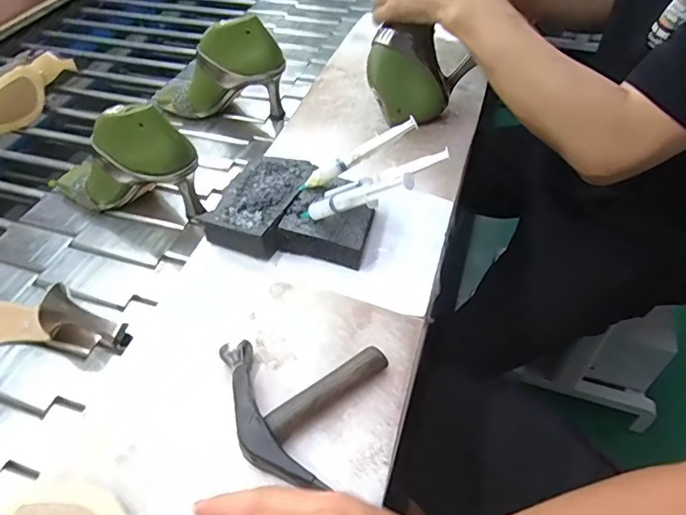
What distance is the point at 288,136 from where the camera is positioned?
668 mm

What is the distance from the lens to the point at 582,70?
20.18 inches

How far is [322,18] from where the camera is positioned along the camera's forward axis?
1070 mm

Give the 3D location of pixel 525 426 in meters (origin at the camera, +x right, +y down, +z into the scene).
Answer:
(0.201, 0.186, 0.539)

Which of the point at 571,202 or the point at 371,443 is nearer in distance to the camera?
the point at 371,443

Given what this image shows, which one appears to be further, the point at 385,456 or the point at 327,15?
the point at 327,15

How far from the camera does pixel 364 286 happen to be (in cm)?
48.3

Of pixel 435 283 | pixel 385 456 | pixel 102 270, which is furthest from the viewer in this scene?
pixel 102 270

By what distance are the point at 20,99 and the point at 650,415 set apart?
133.8 centimetres

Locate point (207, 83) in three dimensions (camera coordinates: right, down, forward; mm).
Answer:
(-204, -263, 738)

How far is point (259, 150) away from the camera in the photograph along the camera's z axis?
2.449ft

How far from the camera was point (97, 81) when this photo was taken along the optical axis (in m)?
0.921

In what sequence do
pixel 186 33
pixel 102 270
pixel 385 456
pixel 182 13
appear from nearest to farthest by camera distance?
pixel 385 456 → pixel 102 270 → pixel 186 33 → pixel 182 13

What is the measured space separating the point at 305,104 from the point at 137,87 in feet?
1.184

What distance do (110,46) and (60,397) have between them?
0.849 meters

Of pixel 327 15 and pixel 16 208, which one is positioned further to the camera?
pixel 327 15

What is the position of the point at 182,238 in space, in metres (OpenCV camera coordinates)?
(-0.203, -0.025, 0.618)

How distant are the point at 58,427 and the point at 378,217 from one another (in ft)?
1.225

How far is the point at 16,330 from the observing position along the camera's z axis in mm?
522

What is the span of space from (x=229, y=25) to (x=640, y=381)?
1.041m

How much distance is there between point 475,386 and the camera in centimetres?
58.5

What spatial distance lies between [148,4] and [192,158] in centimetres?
86.0

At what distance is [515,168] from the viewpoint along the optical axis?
90.8cm
